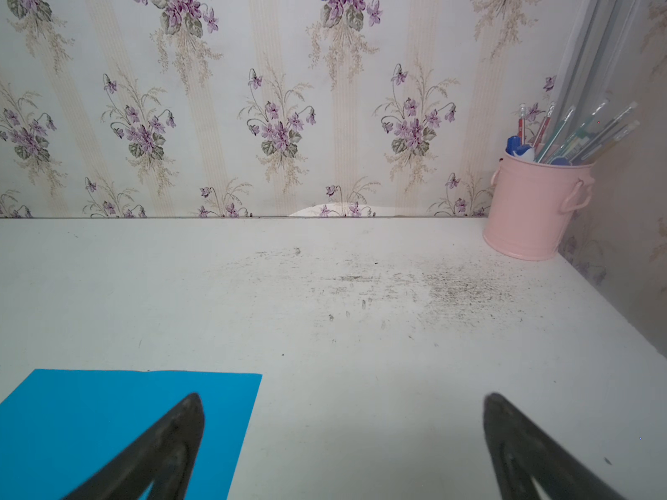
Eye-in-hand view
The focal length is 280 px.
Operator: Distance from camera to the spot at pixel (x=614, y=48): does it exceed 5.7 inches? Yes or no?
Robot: Yes
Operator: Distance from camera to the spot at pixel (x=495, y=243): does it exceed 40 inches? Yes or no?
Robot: No
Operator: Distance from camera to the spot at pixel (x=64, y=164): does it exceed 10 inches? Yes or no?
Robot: Yes
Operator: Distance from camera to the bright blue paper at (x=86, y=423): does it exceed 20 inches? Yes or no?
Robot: No
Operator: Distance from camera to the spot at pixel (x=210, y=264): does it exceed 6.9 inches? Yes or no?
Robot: Yes
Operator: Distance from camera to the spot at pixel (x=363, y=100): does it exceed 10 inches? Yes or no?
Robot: Yes
